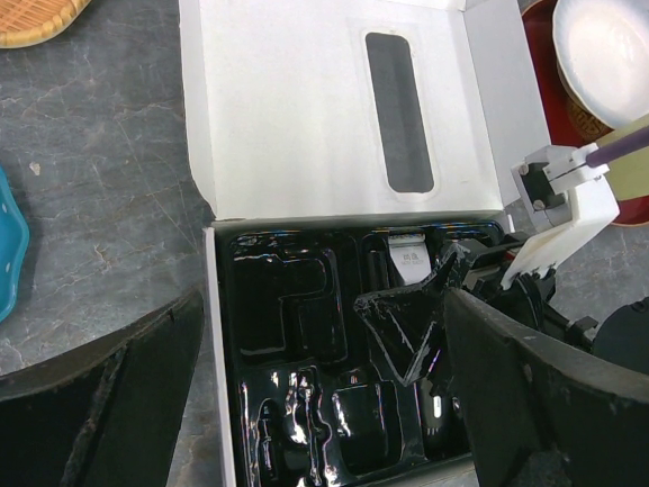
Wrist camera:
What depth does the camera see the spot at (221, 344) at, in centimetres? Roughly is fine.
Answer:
30
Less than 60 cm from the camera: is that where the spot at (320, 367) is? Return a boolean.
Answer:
true
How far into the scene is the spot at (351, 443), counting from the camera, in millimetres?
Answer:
325
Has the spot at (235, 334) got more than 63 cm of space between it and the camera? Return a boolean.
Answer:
false
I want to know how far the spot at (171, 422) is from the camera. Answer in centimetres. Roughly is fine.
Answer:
12
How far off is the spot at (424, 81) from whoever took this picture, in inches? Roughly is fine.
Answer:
16
